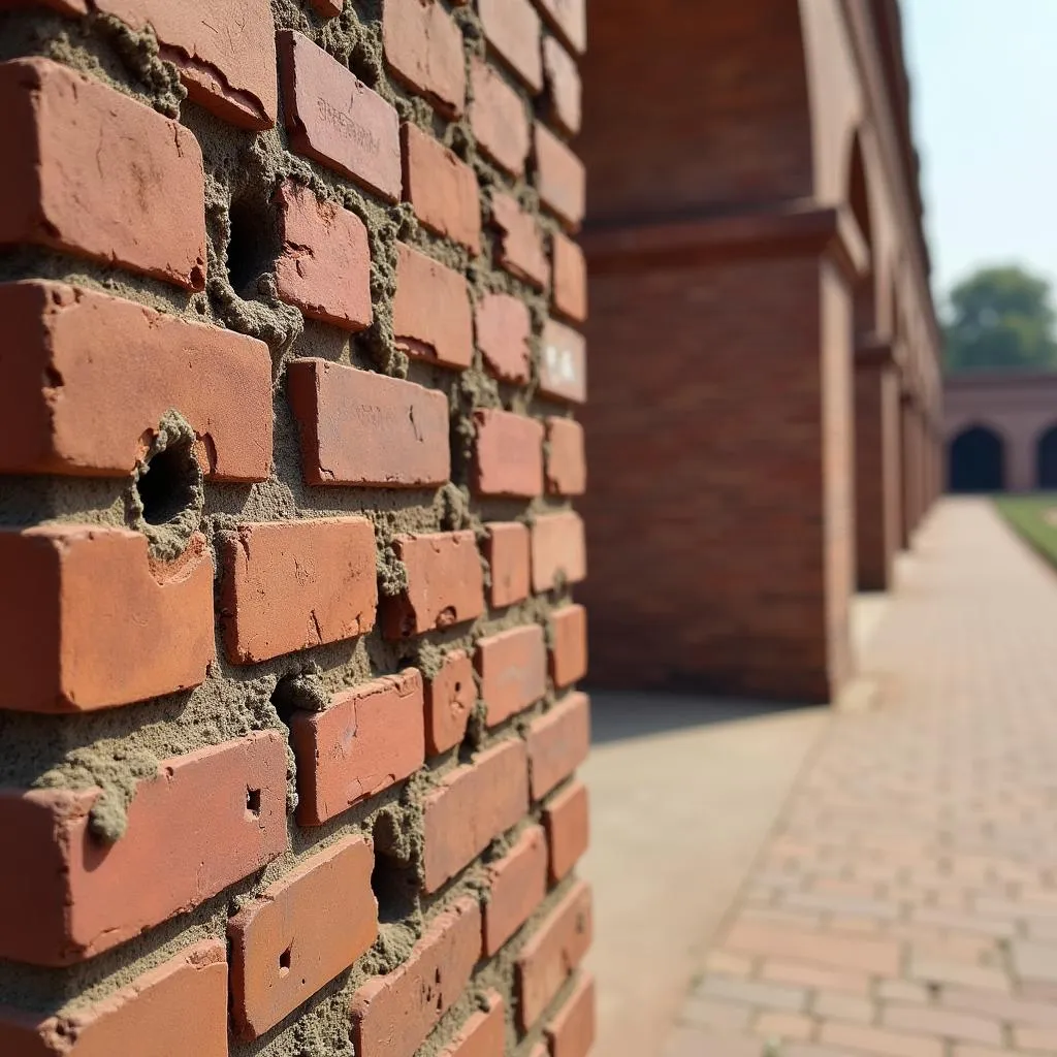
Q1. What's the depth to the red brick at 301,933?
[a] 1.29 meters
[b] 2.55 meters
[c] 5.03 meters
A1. a

